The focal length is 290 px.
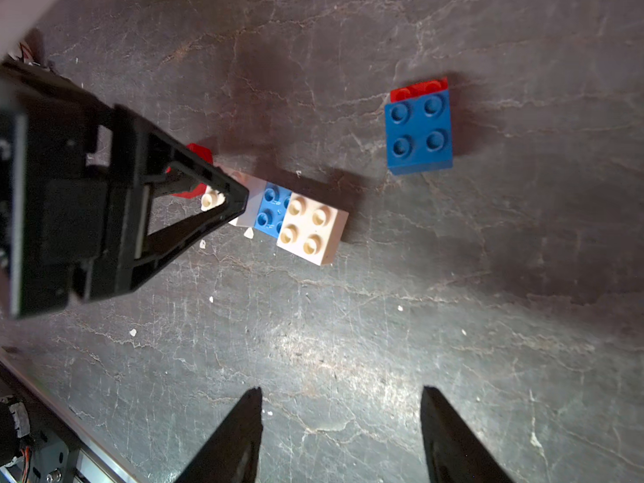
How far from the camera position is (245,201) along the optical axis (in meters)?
0.176

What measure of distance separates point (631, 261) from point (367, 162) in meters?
0.148

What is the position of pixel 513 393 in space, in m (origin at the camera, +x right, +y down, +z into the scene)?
(0.107, 0.079, 0.158)

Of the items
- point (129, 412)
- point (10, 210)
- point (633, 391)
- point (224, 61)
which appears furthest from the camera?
point (129, 412)

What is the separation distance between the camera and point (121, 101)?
0.300 meters

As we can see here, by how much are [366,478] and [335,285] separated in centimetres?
12.0

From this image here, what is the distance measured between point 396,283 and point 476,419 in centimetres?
8.6

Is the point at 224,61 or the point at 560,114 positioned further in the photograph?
the point at 224,61

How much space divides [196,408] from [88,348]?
0.151m

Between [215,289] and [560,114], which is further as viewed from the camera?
[215,289]

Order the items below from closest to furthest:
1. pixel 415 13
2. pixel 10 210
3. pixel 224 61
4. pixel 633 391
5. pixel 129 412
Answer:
pixel 10 210
pixel 633 391
pixel 415 13
pixel 224 61
pixel 129 412

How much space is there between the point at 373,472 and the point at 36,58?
53.4 centimetres

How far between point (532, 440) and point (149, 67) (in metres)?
0.397

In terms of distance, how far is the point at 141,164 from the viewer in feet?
0.354

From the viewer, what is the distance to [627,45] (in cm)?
13.9

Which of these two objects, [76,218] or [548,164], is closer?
[76,218]

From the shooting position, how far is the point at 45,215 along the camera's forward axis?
90 millimetres

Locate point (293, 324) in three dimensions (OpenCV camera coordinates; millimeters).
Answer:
(-20, 57, 216)

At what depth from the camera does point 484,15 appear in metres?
0.167

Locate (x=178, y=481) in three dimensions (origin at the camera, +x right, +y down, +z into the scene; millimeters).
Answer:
(-29, 46, 62)

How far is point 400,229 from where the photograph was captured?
0.185m

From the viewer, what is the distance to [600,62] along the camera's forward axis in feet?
0.472

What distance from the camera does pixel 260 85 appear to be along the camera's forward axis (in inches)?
9.11
